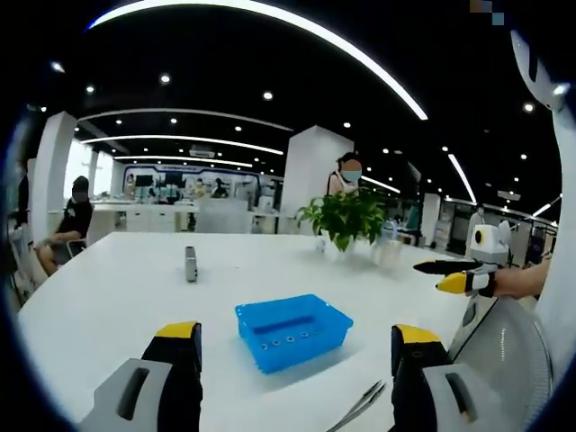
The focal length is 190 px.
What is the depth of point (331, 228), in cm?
78.0
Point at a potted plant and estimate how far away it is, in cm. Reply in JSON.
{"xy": [346, 216], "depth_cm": 70.0}
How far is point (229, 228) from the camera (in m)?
1.716
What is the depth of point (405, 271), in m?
0.766
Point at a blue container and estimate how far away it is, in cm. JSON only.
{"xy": [284, 332], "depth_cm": 31.3}
